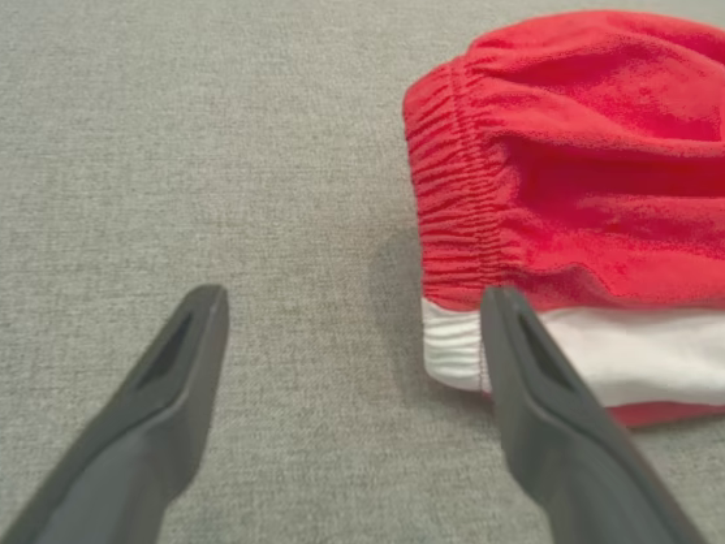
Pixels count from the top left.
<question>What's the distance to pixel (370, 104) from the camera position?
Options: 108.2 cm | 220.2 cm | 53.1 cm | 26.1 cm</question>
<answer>26.1 cm</answer>
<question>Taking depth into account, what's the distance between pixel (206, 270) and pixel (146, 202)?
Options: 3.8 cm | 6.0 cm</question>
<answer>3.8 cm</answer>
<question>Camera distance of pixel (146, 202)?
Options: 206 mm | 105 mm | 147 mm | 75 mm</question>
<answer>206 mm</answer>
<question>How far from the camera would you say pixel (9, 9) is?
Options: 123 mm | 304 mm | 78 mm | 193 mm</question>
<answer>304 mm</answer>
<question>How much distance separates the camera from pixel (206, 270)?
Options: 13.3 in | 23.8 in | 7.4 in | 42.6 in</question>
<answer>7.4 in</answer>
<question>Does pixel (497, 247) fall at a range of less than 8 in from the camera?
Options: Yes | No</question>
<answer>Yes</answer>
